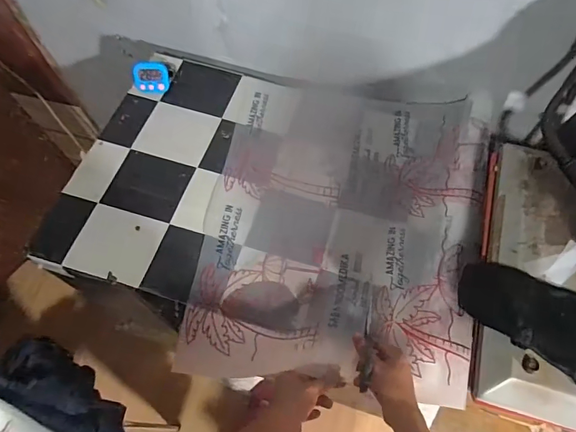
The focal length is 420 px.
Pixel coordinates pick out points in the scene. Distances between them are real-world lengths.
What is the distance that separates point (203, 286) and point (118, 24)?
2.555ft

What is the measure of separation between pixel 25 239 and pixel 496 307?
5.042ft

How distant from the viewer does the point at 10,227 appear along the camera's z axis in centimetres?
144.1

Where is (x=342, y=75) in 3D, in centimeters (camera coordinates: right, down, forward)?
(11.8, -29.8, 88.5)

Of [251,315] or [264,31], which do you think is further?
[264,31]

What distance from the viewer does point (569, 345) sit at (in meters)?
0.474

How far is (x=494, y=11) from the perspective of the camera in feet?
2.357

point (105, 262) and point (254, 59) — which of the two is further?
point (254, 59)

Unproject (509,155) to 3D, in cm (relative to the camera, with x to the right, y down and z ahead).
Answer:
(33.5, -9.2, 61.5)

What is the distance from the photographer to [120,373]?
1.428m

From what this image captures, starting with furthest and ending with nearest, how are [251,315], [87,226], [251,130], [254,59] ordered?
1. [254,59]
2. [251,130]
3. [87,226]
4. [251,315]

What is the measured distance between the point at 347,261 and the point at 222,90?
470 millimetres

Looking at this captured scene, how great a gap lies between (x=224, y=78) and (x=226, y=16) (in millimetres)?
130

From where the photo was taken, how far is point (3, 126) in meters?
1.283

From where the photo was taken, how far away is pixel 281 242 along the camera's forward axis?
2.513 feet

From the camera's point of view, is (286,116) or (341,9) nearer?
(341,9)

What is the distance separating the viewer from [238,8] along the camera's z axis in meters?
0.882

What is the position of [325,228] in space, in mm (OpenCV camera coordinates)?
(71, 23, 777)

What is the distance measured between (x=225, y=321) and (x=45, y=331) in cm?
118.1

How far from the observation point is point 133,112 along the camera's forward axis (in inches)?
35.46

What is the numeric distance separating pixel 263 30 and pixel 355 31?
0.206m

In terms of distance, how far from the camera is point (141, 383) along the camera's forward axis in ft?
4.617

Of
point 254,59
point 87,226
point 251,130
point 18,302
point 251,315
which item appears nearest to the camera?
point 251,315
